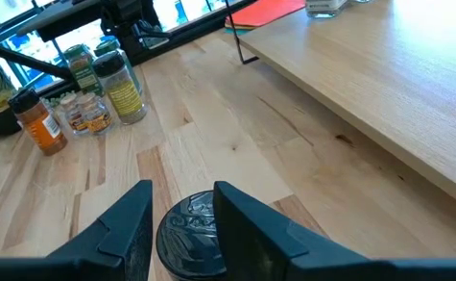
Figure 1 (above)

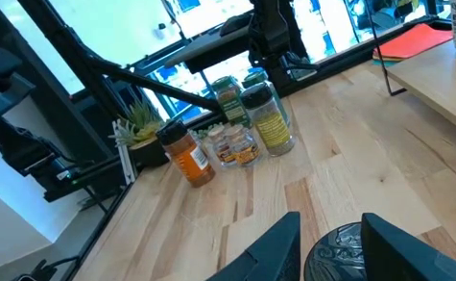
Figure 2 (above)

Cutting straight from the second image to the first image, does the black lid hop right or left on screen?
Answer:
left
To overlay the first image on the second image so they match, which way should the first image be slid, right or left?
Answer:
right
